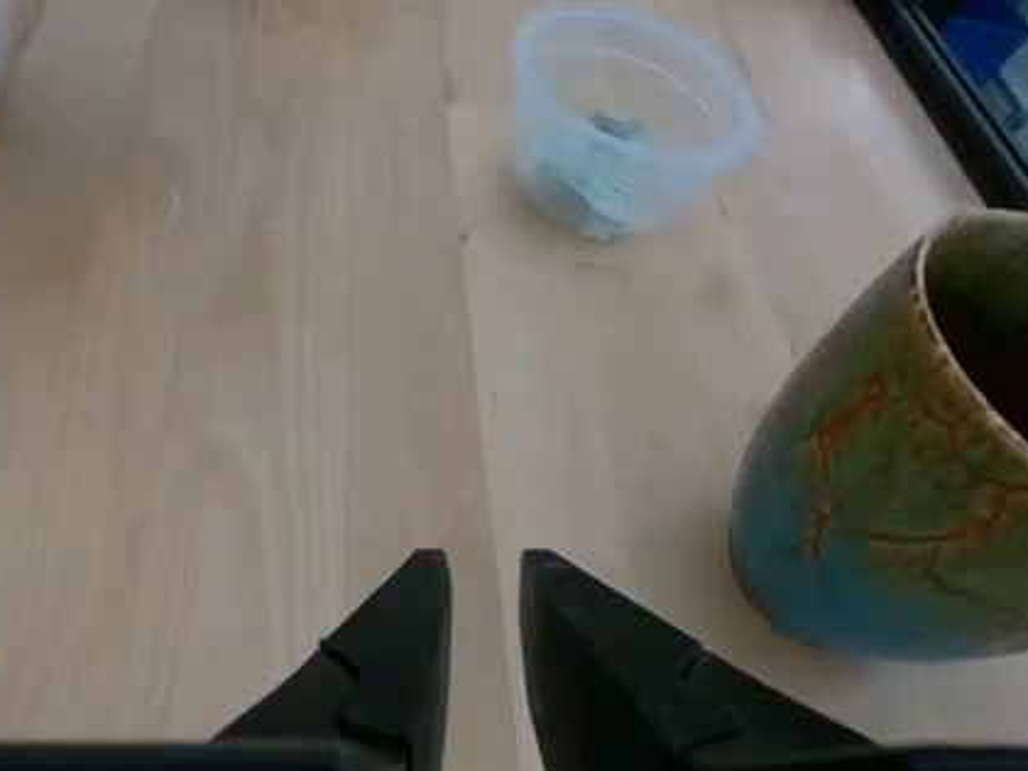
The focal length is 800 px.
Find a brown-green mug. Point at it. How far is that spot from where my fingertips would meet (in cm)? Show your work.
Where the fingertips would meet: at (480, 582), depth ≈ 10.9 cm
Brown-green mug: at (955, 505), depth ≈ 17.2 cm
Forward = object depth − fingertip depth = 17.2 − 10.9 = 6.3 cm
Right of the fingertips ≈ 11.0 cm
Down from the fingertips ≈ -0.6 cm
Straight-line distance = √(forward² + right² + down²) = √(6.3² + 11.0² + (-0.6)²) = 12.7 cm
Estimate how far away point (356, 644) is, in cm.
7.6
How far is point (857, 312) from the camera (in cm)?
20.0
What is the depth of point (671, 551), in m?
0.262
